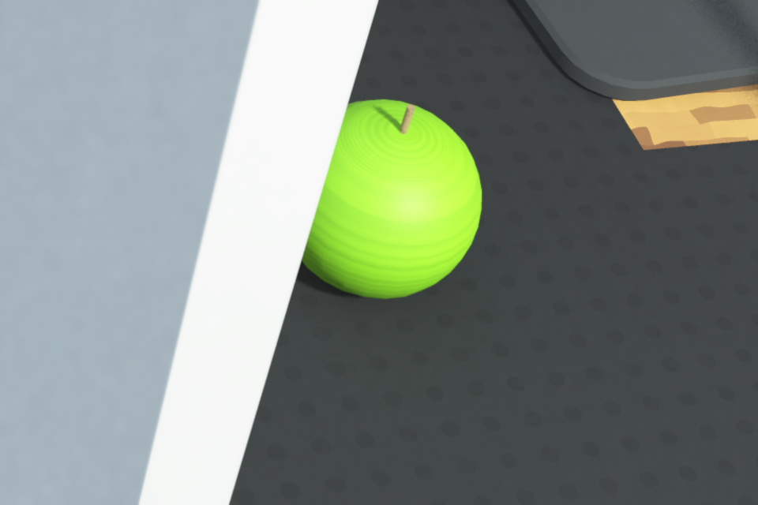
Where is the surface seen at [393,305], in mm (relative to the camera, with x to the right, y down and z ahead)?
(5, 17, 606)

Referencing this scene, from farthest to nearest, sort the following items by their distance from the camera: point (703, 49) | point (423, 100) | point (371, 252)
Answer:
1. point (703, 49)
2. point (423, 100)
3. point (371, 252)

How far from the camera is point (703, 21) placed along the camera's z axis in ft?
2.425

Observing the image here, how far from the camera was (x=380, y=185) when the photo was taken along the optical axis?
56.5cm

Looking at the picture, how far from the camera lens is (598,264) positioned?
64.2cm

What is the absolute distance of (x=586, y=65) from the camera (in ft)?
2.304

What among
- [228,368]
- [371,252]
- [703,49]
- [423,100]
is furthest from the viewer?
[703,49]

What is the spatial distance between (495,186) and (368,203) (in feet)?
0.340

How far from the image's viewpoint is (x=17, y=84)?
45.4cm

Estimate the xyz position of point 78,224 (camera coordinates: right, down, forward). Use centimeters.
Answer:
(-6.6, -0.6, 41.0)

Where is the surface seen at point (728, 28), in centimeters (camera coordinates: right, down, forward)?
(13.8, -8.9, 74.0)

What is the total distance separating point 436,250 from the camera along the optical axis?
1.885 ft

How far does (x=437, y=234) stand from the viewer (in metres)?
0.572

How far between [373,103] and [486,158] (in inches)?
3.56

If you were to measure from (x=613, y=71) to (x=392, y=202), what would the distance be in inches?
6.70

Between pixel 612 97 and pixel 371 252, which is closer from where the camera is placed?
pixel 371 252

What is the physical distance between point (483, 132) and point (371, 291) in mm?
116

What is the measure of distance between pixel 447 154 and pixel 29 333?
16.3 centimetres

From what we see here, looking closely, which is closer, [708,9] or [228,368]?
[228,368]

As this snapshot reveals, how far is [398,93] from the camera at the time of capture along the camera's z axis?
68.1 cm

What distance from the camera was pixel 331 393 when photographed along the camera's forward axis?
0.574 meters

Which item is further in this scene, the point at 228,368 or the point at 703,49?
the point at 703,49

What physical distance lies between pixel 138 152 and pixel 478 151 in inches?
12.57
